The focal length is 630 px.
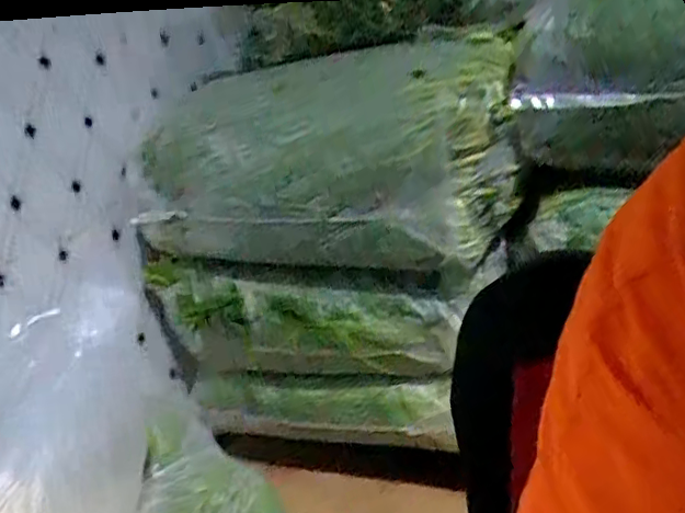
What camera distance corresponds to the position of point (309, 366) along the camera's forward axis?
0.99 metres

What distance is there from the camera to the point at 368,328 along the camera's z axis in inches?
34.52

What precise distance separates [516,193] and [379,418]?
1.362 feet

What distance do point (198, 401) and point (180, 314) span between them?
20.8cm

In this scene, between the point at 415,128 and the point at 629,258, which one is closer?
the point at 629,258

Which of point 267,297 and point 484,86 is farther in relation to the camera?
point 267,297

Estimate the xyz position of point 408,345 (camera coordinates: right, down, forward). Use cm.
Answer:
(9.1, 12.4, 87.5)

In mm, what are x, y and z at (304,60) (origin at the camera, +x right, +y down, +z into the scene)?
(-47, -240, 776)

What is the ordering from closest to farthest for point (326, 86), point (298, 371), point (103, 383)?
point (326, 86) < point (298, 371) < point (103, 383)

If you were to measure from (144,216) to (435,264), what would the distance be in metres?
0.47

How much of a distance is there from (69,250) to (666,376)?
0.96 meters

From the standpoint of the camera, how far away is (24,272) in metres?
0.92

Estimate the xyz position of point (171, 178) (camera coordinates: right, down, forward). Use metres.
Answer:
(-0.260, -0.119, 0.963)

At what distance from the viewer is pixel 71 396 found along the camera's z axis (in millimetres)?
1160

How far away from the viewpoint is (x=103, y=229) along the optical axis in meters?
0.97

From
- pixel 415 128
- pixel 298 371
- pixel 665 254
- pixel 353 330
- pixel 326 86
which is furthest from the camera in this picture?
pixel 298 371

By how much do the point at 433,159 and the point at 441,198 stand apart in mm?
48

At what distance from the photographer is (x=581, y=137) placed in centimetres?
65.6

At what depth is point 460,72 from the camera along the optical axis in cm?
70.5

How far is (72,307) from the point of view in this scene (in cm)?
105.6

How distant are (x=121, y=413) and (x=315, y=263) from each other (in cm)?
64.5

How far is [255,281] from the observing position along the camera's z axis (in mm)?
937

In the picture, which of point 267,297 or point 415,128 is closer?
point 415,128
